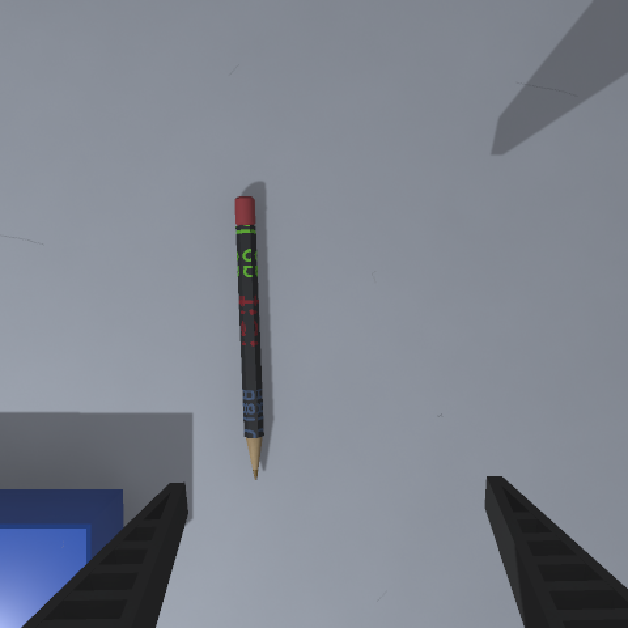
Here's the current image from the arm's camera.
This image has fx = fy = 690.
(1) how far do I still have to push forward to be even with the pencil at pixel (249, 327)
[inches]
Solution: ~4.6 inches.
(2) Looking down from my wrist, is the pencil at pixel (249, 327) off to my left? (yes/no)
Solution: Yes.
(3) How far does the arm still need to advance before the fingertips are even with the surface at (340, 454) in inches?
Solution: ~4.3 inches.
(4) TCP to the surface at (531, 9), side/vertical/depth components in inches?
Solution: Right: 3.4 inches, then up: 5.1 inches, then forward: 6.5 inches.
